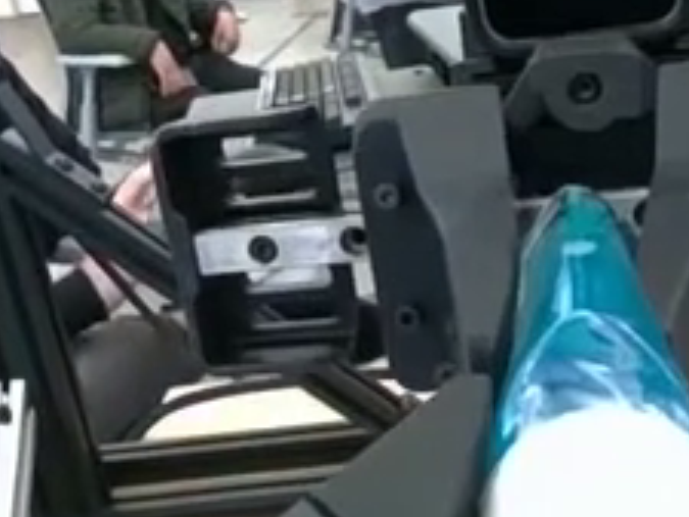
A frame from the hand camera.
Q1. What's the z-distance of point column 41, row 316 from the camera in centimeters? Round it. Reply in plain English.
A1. About 55cm.

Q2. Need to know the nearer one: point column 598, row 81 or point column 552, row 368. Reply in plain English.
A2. Point column 552, row 368, by the look of it.

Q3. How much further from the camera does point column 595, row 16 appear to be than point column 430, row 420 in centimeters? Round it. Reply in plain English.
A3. The gap is 11cm.

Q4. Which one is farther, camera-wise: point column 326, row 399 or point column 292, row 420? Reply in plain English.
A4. Point column 292, row 420 is more distant.

